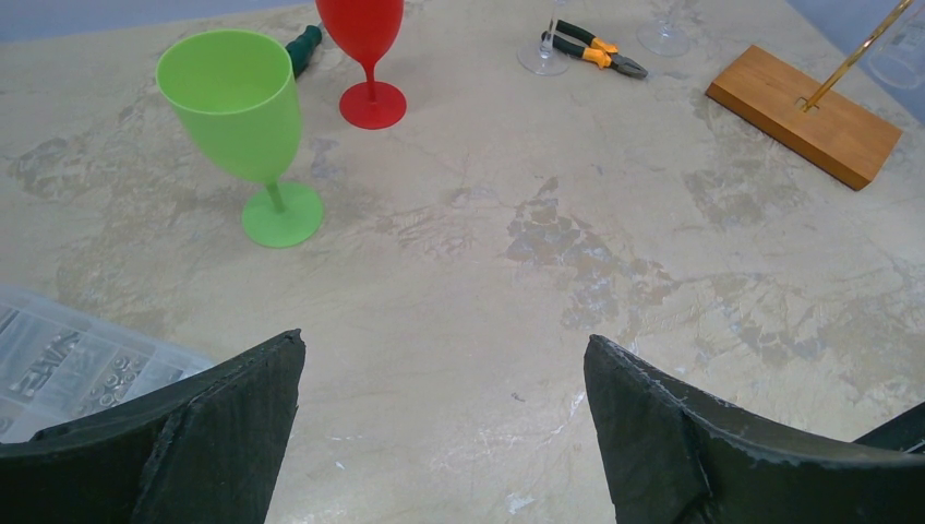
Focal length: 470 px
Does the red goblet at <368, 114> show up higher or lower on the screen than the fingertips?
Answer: Higher.
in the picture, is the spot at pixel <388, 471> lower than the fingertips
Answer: Yes.
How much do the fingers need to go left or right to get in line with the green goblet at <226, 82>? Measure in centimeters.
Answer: 17 cm left.
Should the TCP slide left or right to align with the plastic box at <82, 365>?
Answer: Left.
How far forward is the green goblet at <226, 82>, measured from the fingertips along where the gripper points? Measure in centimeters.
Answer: Approx. 25 cm.
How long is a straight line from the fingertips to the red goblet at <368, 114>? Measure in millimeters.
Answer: Approx. 429 mm.
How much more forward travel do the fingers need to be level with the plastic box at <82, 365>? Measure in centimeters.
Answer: Approx. 9 cm.
